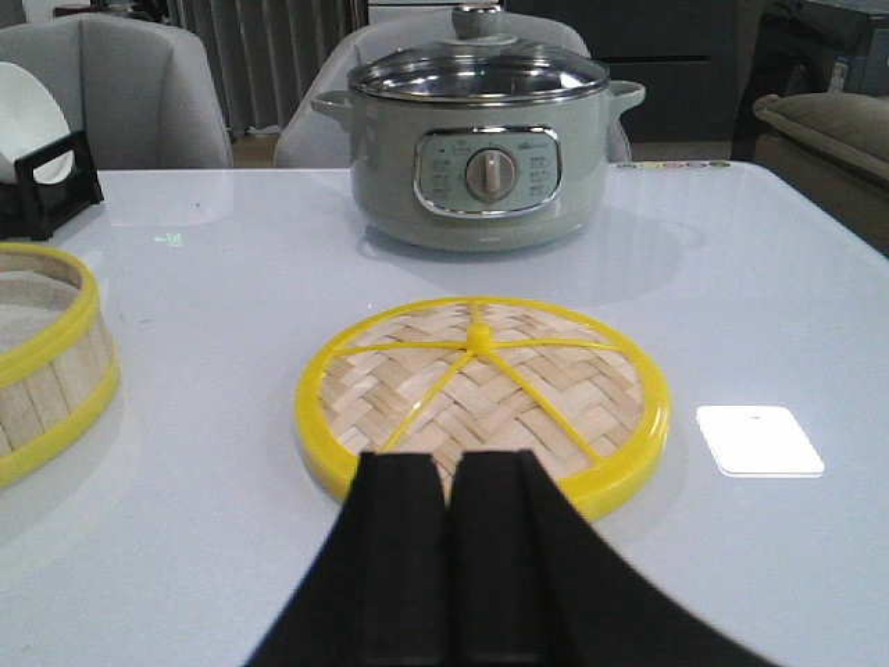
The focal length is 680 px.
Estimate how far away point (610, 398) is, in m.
0.383
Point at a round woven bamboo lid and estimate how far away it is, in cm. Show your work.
Pixel: (446, 378)
Opposite edges: (299, 386), (667, 419)
Apparent size = √((667 − 299)² + (419 − 386)²) = 369 px
True size ≈ 21.3 cm
Distance from the camera = focal length × true size ÷ apparent size = 680 × 21.3 ÷ 369 = 39.3 cm
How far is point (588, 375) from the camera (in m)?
0.396
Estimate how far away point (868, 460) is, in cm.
37.1
